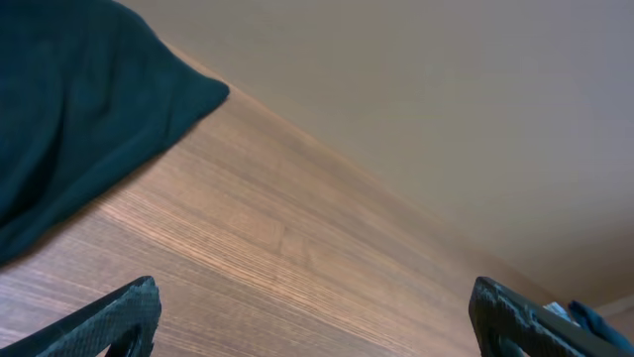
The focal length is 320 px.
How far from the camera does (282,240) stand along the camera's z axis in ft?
1.18

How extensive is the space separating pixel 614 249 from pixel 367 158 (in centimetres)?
64.6

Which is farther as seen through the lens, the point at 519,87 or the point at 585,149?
the point at 585,149

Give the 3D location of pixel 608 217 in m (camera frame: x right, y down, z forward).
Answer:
(0.639, 0.084, 0.699)

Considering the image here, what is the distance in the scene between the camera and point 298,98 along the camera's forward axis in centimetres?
58.4

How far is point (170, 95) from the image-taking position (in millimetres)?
411

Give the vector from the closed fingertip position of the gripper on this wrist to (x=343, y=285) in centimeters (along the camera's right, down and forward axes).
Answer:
(3.0, 8.8, 27.5)

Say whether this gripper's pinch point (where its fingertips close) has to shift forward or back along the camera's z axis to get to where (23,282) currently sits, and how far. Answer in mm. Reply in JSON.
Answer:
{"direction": "forward", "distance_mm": 97}

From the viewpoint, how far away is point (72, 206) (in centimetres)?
23.5

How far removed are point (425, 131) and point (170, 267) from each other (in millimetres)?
502

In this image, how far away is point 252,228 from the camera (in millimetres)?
345

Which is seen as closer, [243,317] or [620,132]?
[243,317]

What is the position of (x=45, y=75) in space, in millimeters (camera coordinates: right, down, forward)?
(-251, -95, 293)

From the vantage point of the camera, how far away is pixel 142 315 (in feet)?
0.28

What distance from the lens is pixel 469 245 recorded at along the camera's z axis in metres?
0.74

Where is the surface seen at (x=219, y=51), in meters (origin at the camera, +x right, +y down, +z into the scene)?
(-0.167, -0.217, 0.543)

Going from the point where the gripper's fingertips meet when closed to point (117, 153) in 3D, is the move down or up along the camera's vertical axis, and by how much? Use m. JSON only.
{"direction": "up", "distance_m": 0.058}

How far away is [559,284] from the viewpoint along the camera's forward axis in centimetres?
83.8

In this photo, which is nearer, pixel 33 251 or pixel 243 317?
pixel 33 251

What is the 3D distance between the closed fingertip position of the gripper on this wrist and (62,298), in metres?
0.19

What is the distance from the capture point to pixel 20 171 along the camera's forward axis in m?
0.22

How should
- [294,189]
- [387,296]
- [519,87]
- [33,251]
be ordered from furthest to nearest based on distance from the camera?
[519,87], [294,189], [387,296], [33,251]

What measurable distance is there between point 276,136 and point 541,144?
500 millimetres

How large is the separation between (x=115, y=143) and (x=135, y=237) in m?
0.10

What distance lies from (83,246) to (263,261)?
150mm

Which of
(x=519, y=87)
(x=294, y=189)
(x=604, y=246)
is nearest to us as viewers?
(x=294, y=189)

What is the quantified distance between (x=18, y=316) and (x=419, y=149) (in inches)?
23.50
